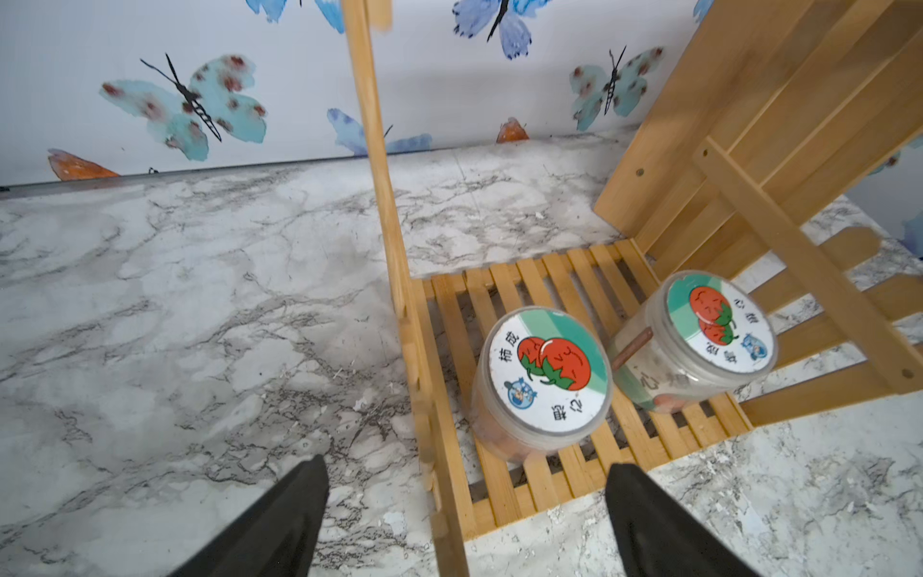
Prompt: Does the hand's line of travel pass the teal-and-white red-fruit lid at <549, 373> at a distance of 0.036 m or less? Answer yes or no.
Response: no

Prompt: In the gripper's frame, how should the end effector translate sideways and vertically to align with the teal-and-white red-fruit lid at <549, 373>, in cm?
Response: right: 5.2, down: 4.3

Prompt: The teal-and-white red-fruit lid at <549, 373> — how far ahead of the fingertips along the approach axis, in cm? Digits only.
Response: 9.5

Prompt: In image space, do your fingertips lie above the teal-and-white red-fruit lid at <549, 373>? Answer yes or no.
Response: no

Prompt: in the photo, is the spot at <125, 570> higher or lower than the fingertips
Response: lower

